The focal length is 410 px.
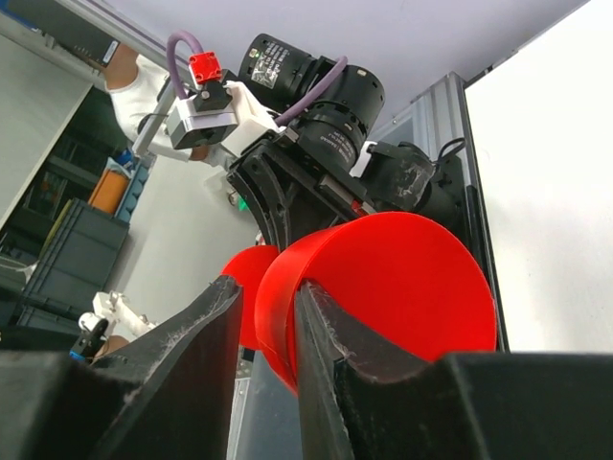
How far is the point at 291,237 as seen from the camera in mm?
302

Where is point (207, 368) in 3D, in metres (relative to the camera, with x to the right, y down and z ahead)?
(-0.019, 0.026, 0.078)

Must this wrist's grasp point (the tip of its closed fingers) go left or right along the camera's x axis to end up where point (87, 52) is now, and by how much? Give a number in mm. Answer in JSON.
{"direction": "left", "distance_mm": 436}

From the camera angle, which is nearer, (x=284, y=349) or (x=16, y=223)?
(x=284, y=349)

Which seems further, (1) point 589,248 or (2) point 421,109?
(2) point 421,109

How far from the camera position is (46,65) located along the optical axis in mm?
2549

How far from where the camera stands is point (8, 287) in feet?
6.68

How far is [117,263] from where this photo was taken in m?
2.11

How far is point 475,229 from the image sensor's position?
53.4 centimetres

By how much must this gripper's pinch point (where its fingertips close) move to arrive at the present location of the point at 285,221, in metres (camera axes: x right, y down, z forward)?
(0.000, -0.023, 0.143)

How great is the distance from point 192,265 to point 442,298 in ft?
7.67

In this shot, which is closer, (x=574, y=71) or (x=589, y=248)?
(x=589, y=248)

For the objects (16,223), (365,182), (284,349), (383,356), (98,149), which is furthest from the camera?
(98,149)

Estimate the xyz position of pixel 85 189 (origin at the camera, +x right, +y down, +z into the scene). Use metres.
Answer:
(-1.440, -0.266, 2.576)

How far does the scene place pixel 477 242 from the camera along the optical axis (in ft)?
1.72

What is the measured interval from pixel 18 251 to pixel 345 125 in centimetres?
250.8

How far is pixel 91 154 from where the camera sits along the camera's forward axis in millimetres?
2845

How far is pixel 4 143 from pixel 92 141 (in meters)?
0.70

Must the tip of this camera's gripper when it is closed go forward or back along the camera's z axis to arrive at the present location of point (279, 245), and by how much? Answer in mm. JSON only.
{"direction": "forward", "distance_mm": 150}

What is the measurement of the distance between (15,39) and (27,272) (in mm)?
1543

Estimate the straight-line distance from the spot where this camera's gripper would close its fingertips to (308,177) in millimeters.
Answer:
157

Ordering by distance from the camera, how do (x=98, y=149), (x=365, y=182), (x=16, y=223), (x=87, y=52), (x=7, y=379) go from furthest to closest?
(x=98, y=149) > (x=16, y=223) > (x=87, y=52) > (x=365, y=182) > (x=7, y=379)

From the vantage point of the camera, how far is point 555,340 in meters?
0.41

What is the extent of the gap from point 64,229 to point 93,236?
13.9 centimetres

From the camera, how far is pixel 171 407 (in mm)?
52

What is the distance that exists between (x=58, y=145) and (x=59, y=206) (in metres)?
0.42

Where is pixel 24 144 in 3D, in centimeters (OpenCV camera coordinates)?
(-166.1, -50.6, 228.7)
